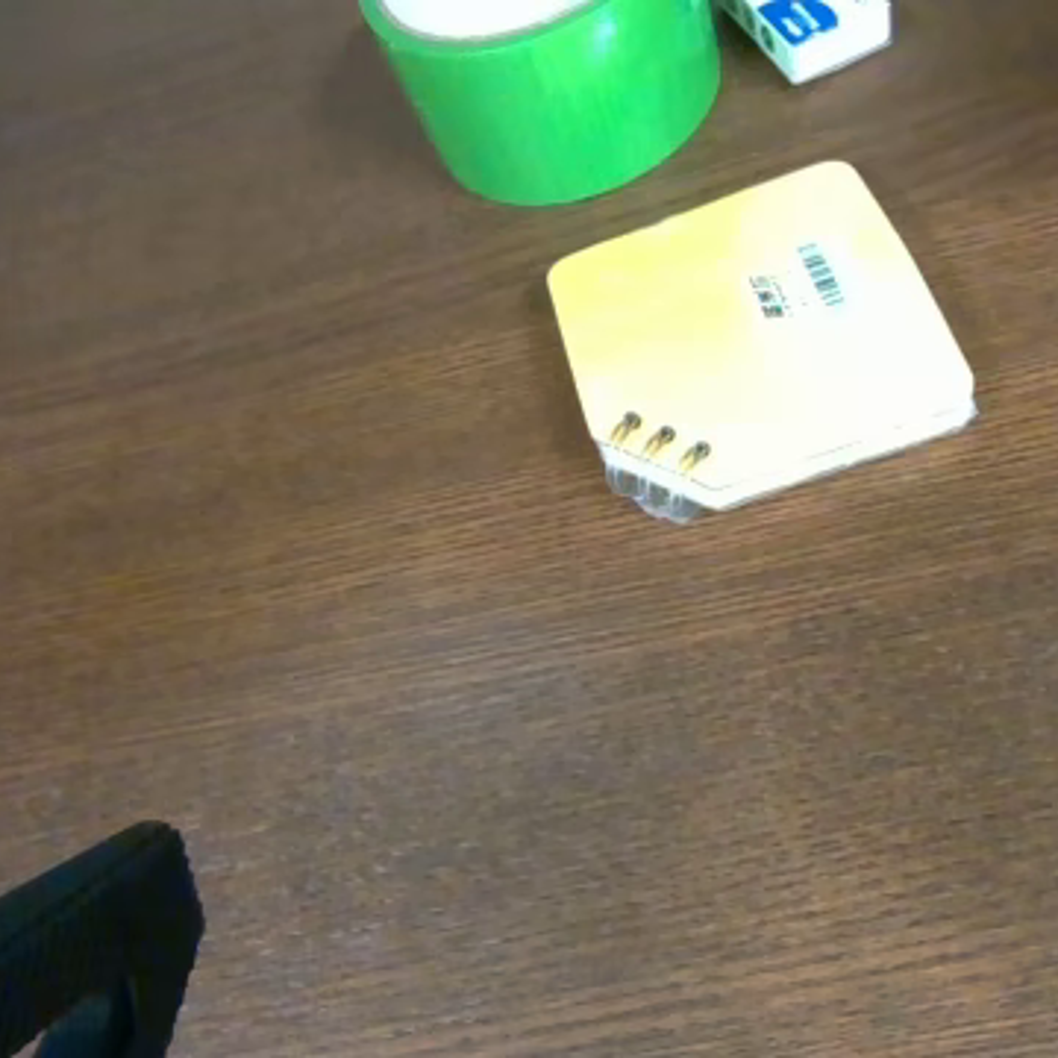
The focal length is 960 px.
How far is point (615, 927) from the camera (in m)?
0.176
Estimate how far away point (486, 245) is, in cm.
26.2
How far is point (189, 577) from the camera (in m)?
0.234
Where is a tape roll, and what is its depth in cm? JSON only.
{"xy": [562, 86], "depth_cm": 23.2}
